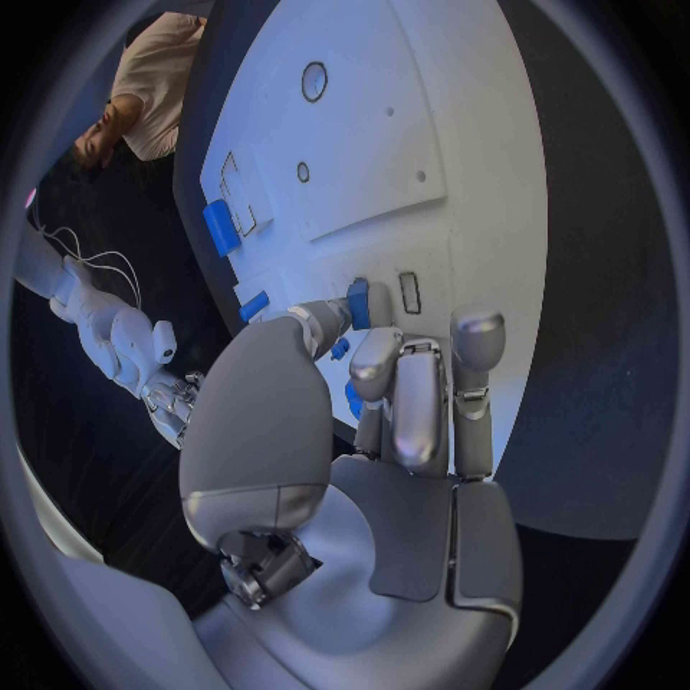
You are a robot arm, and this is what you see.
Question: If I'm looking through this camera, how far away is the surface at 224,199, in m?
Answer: around 0.195 m

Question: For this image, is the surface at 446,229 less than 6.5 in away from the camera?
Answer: yes

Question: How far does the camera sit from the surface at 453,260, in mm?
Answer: around 96 mm

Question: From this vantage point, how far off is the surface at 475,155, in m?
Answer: around 0.063 m

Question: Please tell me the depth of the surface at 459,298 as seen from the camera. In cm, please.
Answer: around 10.4 cm

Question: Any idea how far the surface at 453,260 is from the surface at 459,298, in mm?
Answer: around 19 mm

